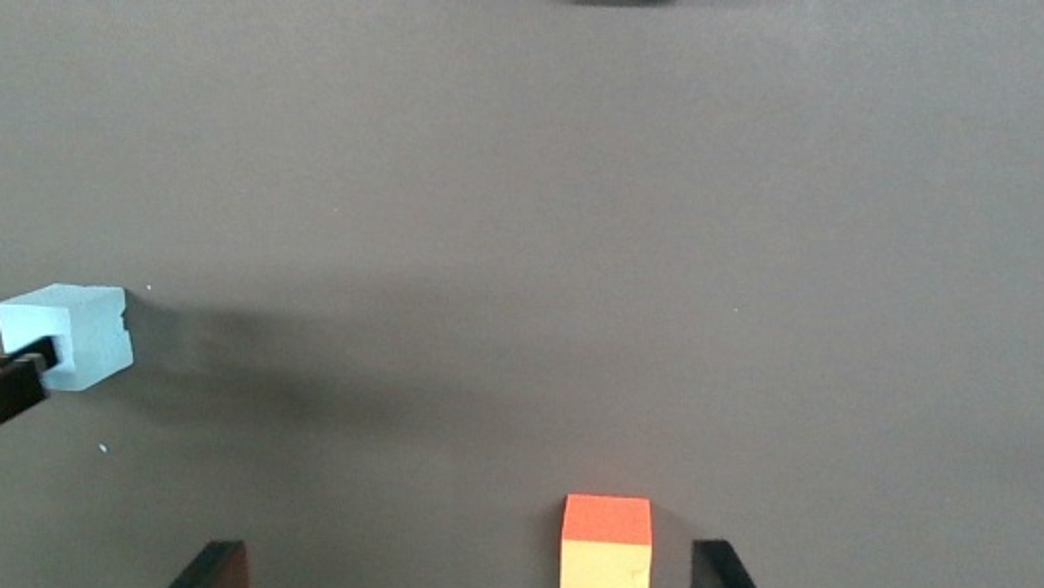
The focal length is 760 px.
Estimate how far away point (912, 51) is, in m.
0.452
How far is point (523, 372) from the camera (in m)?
0.542
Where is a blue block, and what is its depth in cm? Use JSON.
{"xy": [65, 336], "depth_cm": 52.5}
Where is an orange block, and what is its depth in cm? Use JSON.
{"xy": [607, 559], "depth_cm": 50.6}
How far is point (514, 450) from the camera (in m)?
0.559
